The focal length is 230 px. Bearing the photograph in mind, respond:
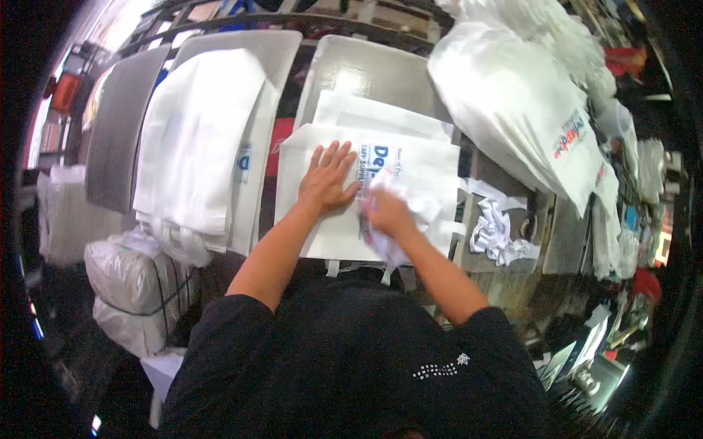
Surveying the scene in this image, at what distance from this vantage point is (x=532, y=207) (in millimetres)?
597

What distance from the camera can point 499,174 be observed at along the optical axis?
55.3cm

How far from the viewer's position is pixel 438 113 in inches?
20.33

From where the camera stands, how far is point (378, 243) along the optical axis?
501mm

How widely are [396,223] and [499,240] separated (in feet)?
1.209

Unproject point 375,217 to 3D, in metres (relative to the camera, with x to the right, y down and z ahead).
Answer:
(0.020, 0.001, 0.431)

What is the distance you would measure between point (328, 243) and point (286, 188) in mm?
151

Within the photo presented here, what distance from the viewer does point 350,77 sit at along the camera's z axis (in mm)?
449

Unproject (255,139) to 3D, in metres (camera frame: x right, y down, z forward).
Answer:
(-0.240, -0.170, 0.432)

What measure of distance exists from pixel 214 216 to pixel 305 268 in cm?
25.7

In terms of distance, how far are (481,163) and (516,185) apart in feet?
0.506

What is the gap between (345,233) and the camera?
1.637 ft

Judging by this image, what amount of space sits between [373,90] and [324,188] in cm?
25.5

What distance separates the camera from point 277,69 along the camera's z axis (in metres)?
0.405

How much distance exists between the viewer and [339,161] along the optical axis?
0.464m

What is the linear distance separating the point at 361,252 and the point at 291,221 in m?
0.194

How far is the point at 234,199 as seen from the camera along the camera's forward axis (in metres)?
0.447

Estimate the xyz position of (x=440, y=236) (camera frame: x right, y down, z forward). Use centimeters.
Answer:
(18.3, 4.7, 52.5)
